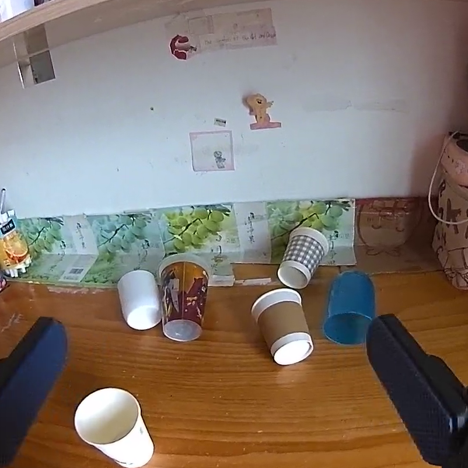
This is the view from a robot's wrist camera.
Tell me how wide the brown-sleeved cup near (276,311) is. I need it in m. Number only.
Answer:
0.058
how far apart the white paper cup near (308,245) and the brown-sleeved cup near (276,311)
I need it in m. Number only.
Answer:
0.156
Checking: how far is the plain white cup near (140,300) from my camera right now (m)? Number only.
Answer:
0.526
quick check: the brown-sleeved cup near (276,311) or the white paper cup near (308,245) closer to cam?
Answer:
brown-sleeved cup
